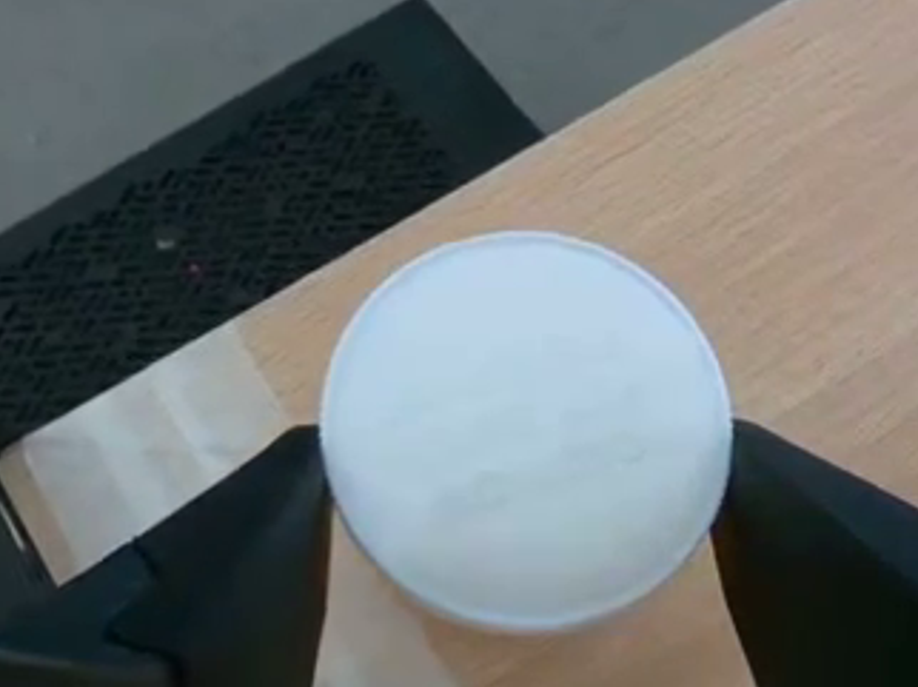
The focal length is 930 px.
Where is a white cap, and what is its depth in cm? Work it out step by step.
Location: (525, 403)
Edges: (436, 249), (616, 609)
Span in the image = sqrt((616 - 436)^2 + (609 - 249)^2) = 402 px
Actual span: about 4.4 cm
Depth = focal length * actual span / span in the image = 930 * 4.4 / 402 = 10.2 cm
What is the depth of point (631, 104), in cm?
19.3
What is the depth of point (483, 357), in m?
0.10
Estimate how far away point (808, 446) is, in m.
0.17
